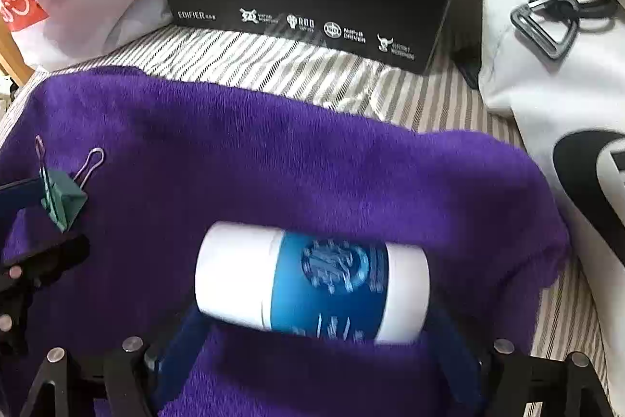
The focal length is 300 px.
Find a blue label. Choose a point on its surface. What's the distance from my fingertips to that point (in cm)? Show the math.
Where the fingertips would meet: at (320, 287), depth ≈ 12.9 cm
Blue label: at (329, 289), depth ≈ 8.6 cm
Forward = object depth − fingertip depth = 8.6 − 12.9 = -4.3 cm
Right of the fingertips ≈ 0.2 cm
Down from the fingertips ≈ -1.1 cm
Straight-line distance = √(forward² + right² + down²) = √((-4.3)² + 0.2² + (-1.1)²) = 4.4 cm
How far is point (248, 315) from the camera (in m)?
0.09
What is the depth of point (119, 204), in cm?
13.3
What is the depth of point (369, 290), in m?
0.09
